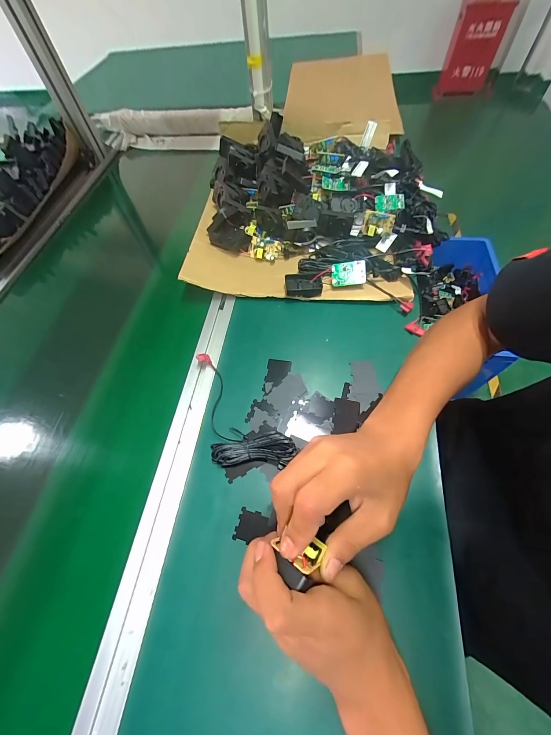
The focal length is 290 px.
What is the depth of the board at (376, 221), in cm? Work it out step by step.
Endpoints: (362, 222), (394, 222)
True span ≈ 5.5 cm
Apparent span = 394 - 362 = 32 px
Distance from the camera = focal length · true span / apparent span = 290 · 5.5 / 32 = 49.8 cm
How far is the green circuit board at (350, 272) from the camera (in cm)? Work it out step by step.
Endpoints: (331, 274), (366, 274)
True span ≈ 5.7 cm
Apparent span = 366 - 331 = 35 px
Distance from the camera = focal length · true span / apparent span = 290 · 5.7 / 35 = 47.2 cm
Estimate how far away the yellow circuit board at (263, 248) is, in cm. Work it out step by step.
Endpoints: (250, 247), (281, 251)
True span ≈ 5.7 cm
Apparent span = √((281 - 250)² + (251 - 247)²) = 31 px
Distance from the camera = focal length · true span / apparent span = 290 · 5.7 / 31 = 53.3 cm
